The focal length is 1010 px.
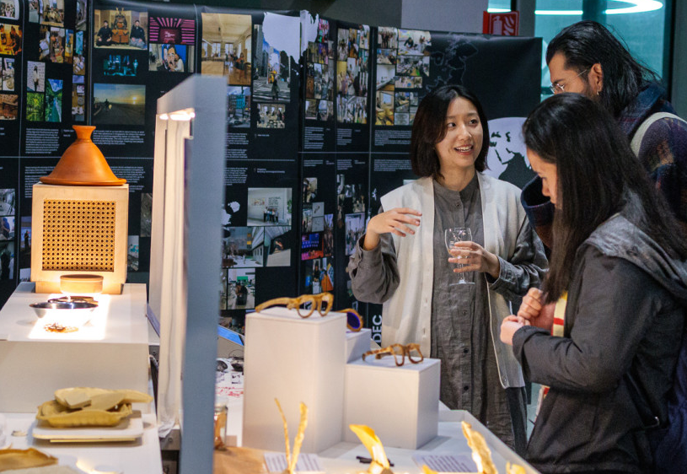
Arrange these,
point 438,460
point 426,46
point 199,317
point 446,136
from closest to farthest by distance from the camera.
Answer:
point 199,317 < point 438,460 < point 446,136 < point 426,46

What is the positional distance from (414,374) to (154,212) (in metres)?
1.42

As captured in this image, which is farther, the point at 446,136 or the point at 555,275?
the point at 446,136

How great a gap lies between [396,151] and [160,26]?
65.8 inches

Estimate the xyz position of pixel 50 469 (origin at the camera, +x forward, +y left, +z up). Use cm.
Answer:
(205, 60, -47)

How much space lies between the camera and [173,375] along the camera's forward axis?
2.47m

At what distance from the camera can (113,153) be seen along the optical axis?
491cm

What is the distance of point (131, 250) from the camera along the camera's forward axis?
513cm

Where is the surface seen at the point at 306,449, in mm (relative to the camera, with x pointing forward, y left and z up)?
(2220, 82, -468)

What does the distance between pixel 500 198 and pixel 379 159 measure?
8.43 ft

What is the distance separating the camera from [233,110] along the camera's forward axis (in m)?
5.21

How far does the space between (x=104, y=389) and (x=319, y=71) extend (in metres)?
3.21

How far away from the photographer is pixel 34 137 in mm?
4774

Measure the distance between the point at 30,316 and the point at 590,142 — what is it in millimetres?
1631

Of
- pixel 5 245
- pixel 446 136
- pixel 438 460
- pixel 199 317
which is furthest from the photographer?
pixel 5 245

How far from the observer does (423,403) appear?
2329 mm

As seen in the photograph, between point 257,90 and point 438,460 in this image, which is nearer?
point 438,460

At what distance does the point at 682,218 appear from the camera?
2.80 metres

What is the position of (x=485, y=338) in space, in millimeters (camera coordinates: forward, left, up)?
(3346, -472, -338)

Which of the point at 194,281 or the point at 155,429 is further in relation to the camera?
the point at 155,429

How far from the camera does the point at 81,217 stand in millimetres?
3366

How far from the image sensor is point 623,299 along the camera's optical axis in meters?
2.17

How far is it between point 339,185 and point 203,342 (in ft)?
13.5
